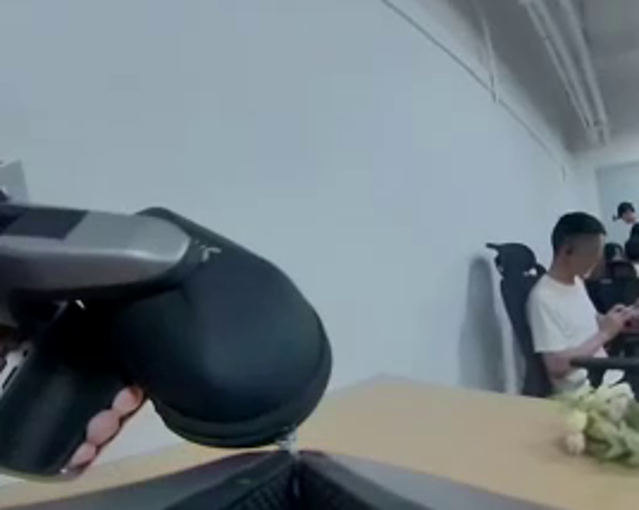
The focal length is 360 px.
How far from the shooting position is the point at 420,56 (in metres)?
1.44

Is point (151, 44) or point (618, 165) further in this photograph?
point (618, 165)

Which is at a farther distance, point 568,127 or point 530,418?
point 568,127

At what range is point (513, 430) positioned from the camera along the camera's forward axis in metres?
0.56

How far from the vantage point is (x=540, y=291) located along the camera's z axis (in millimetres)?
1326

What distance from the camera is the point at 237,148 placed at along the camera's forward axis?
0.78m

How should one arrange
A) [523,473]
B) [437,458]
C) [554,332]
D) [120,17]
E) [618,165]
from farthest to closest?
[618,165] > [554,332] > [120,17] > [437,458] > [523,473]

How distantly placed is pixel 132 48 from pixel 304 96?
18.11 inches

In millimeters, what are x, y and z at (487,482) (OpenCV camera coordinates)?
(238, 314, 425)

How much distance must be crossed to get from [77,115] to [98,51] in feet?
0.48

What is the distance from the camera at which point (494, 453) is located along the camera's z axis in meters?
0.50

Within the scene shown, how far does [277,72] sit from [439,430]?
908 millimetres

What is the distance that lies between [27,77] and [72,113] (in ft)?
0.35

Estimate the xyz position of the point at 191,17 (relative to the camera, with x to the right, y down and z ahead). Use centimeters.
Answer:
(-28.6, -54.9, 71.8)

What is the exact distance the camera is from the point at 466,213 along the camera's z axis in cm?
156.6

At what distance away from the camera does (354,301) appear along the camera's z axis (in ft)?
3.29

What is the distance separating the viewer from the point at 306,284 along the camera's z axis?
34.88 inches

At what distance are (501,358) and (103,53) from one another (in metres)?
2.06

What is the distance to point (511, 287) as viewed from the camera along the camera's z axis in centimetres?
142.6

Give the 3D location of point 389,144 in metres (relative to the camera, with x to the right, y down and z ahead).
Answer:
(0.240, -0.377, 1.192)

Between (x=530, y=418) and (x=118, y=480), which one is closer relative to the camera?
(x=118, y=480)

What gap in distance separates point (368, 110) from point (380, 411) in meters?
0.90

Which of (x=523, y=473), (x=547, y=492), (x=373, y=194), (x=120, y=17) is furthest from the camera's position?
(x=373, y=194)
